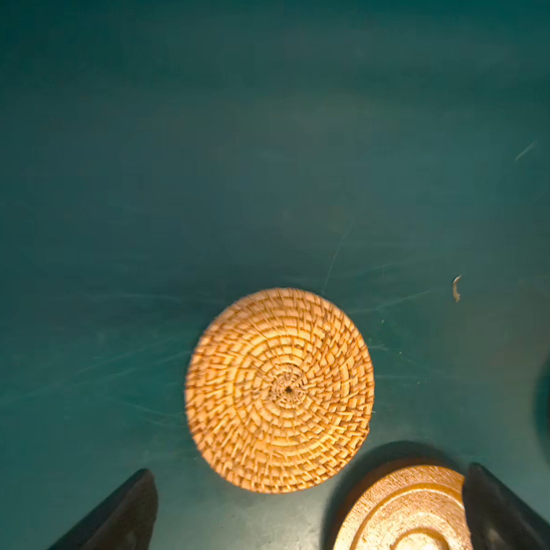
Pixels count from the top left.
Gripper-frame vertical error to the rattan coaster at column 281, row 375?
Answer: down by 0.031 m
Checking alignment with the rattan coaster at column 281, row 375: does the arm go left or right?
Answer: left
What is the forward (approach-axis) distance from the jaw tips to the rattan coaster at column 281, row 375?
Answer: 0.069 m
